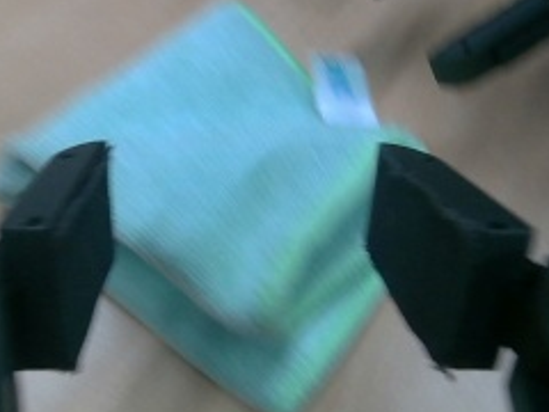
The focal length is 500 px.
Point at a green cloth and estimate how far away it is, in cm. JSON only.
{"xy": [241, 273], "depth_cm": 16.9}
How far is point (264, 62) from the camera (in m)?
0.218
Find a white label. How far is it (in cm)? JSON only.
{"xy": [344, 97], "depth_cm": 22.7}
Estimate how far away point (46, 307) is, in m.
0.078
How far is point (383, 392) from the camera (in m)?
0.172
